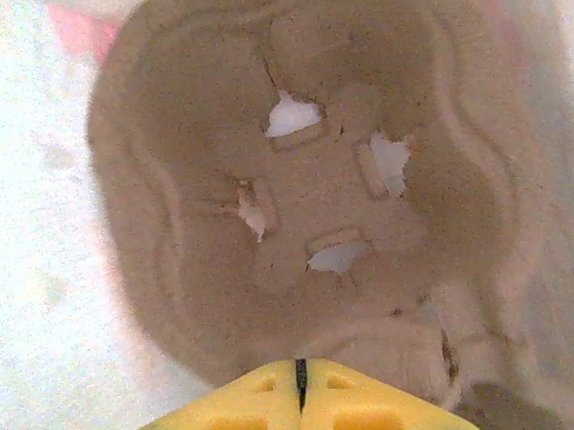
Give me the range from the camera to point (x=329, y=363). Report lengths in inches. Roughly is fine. 3
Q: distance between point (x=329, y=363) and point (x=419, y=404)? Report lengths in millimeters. 20
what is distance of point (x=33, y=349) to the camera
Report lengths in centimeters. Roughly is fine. 21
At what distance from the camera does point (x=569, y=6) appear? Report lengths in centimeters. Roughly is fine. 14
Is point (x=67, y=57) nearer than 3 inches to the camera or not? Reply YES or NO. NO
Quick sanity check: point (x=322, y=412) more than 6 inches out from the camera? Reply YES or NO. NO
